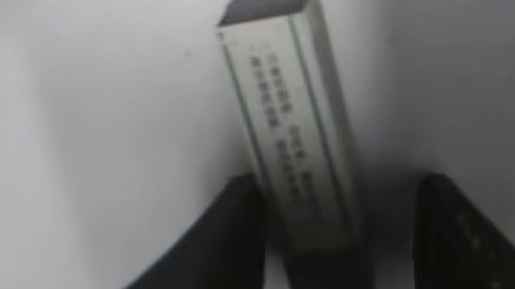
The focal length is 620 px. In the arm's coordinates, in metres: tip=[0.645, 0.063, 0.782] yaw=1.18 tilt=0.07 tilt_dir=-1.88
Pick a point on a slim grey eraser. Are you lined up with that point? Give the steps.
Slim grey eraser: pixel (297, 143)
Where the gripper would land: (337, 218)
Error right in the picture ≈ -0.007 m
Error up in the picture ≈ 0.021 m
Picture right, in the arm's axes = (cos(yaw), sin(yaw)) = (cos(1.18), sin(1.18)) = (0.381, 0.925)
Picture up, in the arm's axes = (-sin(yaw), cos(yaw)) = (-0.925, 0.381)
Move = error right · picture right + error up · picture up = -0.007 · (0.381, 0.925) + 0.021 · (-0.925, 0.381) = (-0.022, 0.002) m
Goal = tip + move = (0.645, 0.063) + (-0.022, 0.002) = (0.623, 0.065) m
Distance to move = √((-0.022)² + 0.002²) = 0.022 m
Lined up (within 0.02 m)? 0.022 ≥ 0.02, so no
